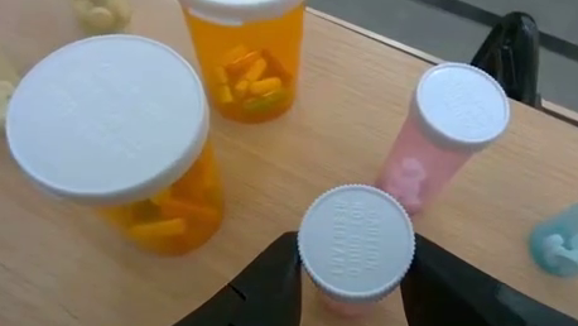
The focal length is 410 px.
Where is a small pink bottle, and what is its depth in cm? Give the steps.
Position in the image: (458, 115)
Endpoints: (410, 107), (465, 161)
Span in the image = √((465 − 410)² + (161 − 107)²) = 77 px
True span ≈ 2.2 cm
Distance from the camera = focal length × true span ÷ span in the image = 410 × 2.2 ÷ 77 = 11.7 cm
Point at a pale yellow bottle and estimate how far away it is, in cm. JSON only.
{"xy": [109, 23], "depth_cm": 18.2}
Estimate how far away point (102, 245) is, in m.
0.147
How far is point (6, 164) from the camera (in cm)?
15.5
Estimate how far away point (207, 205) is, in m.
0.144
